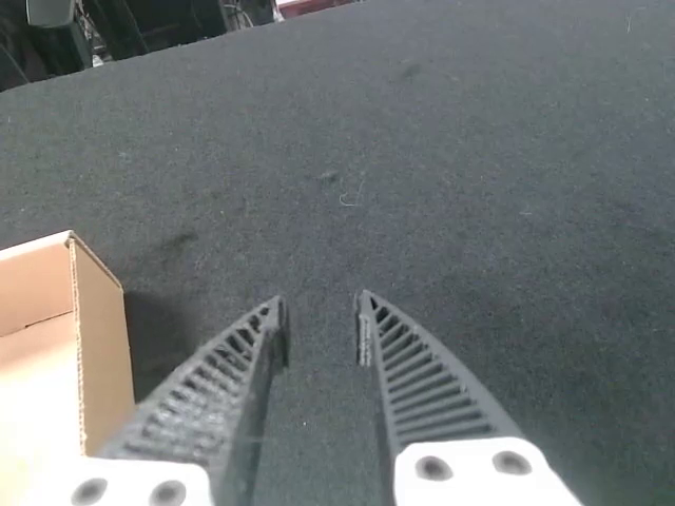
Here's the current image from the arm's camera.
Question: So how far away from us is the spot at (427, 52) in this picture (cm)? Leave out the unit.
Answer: 32.8

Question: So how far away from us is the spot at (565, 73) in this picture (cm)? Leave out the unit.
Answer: 30.3

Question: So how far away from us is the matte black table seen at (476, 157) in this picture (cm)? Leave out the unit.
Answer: 27.2

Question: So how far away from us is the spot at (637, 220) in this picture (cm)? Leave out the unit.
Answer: 23.8

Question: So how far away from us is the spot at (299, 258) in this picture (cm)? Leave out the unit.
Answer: 24.7

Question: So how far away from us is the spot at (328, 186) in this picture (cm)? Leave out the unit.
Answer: 27.2

